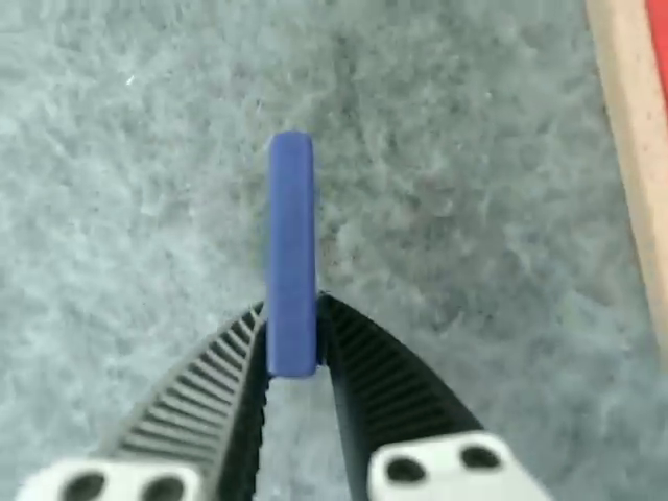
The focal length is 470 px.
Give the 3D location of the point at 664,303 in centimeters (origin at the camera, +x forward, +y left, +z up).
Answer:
(12.4, -8.9, -1.5)

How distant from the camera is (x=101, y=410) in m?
0.144

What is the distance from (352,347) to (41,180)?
0.097 meters

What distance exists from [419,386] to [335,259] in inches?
1.86

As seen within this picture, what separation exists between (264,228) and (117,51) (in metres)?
0.059

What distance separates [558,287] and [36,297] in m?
0.147

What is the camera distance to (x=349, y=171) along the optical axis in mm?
124

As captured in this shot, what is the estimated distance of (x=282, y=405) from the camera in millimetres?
143

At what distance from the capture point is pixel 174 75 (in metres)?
0.123

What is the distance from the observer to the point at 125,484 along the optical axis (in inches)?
2.67

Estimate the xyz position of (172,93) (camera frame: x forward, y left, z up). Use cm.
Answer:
(12.4, 3.9, 3.9)

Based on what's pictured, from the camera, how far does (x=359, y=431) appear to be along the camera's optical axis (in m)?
0.084

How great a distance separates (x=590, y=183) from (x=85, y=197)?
0.439ft

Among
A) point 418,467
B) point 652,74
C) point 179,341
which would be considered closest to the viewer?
point 418,467

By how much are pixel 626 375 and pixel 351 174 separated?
9.8 cm

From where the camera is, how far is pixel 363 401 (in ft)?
0.293

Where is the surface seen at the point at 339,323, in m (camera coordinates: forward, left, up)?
(0.114, -0.004, -0.019)

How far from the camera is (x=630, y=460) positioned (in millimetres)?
146

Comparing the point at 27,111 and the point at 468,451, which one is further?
the point at 27,111

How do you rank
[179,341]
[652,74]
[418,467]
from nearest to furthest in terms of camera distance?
[418,467], [652,74], [179,341]

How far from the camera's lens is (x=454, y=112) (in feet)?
0.396

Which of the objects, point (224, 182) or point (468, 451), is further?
point (224, 182)

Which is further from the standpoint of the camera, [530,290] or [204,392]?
[530,290]
